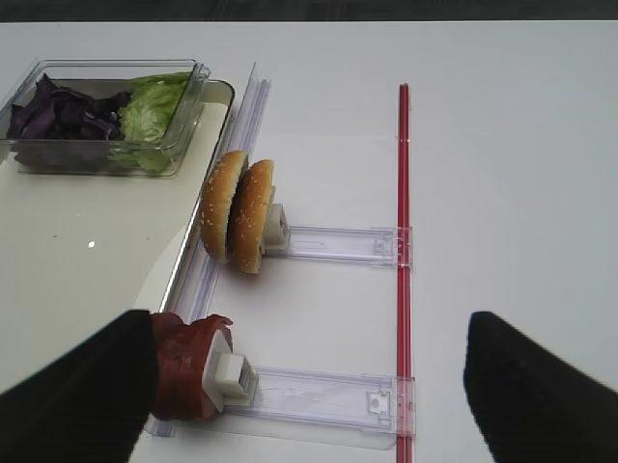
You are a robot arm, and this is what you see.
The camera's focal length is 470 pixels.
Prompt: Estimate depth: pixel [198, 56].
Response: 597 millimetres.

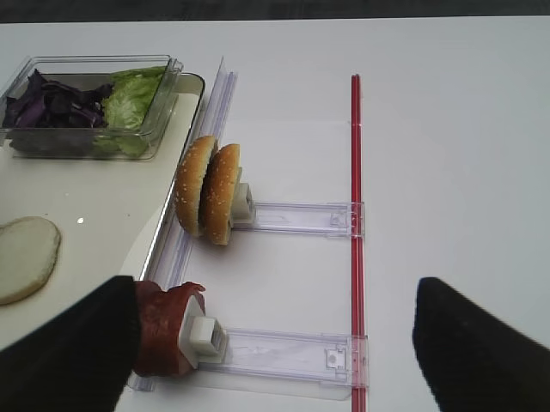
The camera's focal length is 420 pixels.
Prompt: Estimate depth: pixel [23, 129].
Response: 444 millimetres.

